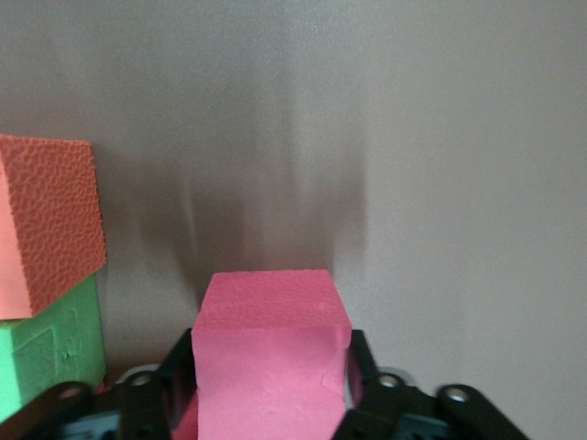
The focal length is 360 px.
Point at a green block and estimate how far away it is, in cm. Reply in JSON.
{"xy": [53, 347], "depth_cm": 14.2}
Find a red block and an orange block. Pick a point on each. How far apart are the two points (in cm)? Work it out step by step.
Red block: pixel (271, 330), depth ≈ 12.8 cm
Orange block: pixel (51, 234), depth ≈ 13.0 cm
Difference in the image plane ≈ 8.9 cm
Depth difference = 13.0 − 12.8 = 0.2 cm
Straight-line distance = √(difference in the image plane² + depth difference²) = √(8.9² + 0.2²) = 8.9 cm
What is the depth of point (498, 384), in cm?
21.0
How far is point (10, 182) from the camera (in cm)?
11.1
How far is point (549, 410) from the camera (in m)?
0.217
